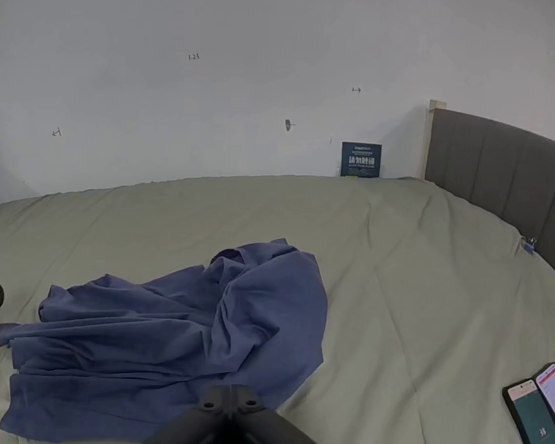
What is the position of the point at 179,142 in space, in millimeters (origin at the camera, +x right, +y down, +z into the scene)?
(-374, -325, 1032)

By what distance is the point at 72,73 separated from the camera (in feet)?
2.76

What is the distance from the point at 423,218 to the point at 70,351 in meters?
0.76

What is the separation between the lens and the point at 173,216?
26.14 inches

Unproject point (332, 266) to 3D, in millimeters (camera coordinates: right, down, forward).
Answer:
(96, 75, 474)

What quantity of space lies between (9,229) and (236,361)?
3.015ft

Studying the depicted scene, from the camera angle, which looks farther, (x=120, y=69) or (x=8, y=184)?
(x=8, y=184)

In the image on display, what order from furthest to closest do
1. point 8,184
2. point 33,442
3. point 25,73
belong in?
point 8,184 → point 25,73 → point 33,442

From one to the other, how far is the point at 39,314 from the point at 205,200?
1.742ft

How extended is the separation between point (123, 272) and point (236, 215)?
307 millimetres

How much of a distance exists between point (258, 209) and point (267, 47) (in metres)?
0.66

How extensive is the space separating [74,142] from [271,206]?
0.93m

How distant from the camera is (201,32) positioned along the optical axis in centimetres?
87.1

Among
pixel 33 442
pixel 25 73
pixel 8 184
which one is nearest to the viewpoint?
pixel 33 442

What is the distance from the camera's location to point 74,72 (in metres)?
0.84

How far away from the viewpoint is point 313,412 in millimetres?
239

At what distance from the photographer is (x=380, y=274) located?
460mm

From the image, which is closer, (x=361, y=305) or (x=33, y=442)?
(x=33, y=442)

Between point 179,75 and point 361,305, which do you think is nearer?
point 361,305

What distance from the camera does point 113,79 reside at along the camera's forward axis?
88.9 cm

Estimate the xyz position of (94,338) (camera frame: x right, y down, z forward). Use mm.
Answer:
(-192, 118, 232)

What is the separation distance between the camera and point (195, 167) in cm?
107.9

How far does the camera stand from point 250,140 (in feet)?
3.50
